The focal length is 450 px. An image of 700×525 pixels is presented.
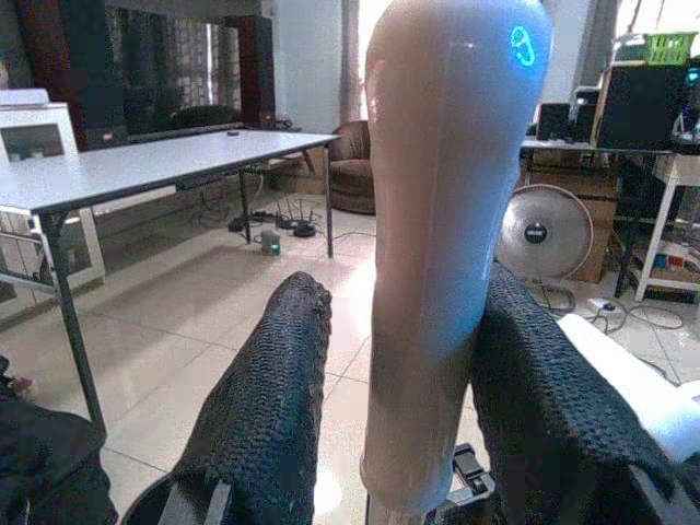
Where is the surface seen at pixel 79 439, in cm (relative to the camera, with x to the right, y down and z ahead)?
(-55.8, 35.3, 89.9)

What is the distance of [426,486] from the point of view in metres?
0.099

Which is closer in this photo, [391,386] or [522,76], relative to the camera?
[522,76]

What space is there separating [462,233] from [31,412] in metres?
1.169

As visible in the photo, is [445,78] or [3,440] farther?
[3,440]

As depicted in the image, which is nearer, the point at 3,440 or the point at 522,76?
the point at 522,76

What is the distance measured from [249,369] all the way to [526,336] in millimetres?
43

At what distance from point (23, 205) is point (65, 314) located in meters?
0.253

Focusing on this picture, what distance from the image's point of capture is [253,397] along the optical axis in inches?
2.40

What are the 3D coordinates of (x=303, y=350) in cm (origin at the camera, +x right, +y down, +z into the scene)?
(-0.8, 1.5, 7.7)

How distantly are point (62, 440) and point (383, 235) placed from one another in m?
1.072

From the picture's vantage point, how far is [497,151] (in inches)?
2.59

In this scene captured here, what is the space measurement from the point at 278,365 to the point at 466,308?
0.032m

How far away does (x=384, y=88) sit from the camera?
0.066 metres

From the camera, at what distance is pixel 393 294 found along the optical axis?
0.252ft

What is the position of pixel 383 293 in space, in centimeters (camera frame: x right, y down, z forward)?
(0.6, 0.5, 7.9)

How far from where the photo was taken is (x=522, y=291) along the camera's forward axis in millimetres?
84

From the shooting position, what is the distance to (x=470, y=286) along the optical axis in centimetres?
7.3

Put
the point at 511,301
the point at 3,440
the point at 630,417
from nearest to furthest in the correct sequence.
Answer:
the point at 630,417 < the point at 511,301 < the point at 3,440

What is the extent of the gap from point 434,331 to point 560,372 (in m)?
0.021

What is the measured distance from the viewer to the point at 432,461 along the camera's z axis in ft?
0.318

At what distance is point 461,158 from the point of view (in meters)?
0.065

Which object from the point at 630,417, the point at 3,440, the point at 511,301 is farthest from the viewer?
the point at 3,440
